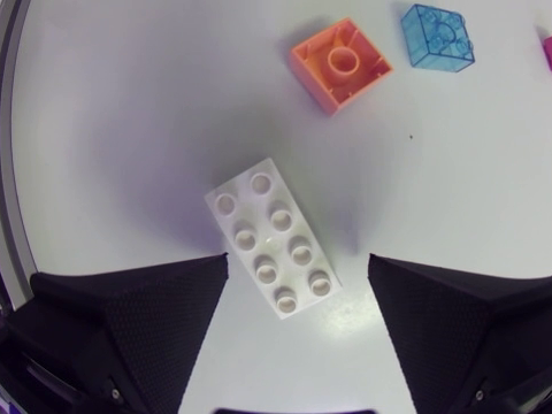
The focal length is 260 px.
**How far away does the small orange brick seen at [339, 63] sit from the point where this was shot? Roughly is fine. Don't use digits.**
Ninety-seven millimetres.

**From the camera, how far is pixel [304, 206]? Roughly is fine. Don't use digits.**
One hundred twenty-one millimetres.

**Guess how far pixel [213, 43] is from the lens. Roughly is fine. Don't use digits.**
One hundred twelve millimetres.

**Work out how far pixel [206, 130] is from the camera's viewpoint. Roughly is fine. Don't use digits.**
One hundred eighteen millimetres.

